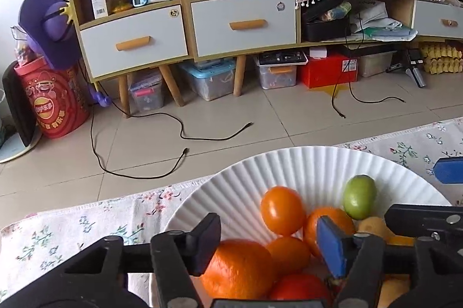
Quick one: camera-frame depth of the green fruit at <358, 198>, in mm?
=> 187
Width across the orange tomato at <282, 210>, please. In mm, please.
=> 28
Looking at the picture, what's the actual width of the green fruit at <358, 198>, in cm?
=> 2.2
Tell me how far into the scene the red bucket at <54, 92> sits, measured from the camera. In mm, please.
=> 852
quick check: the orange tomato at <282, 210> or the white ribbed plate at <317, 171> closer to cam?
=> orange tomato
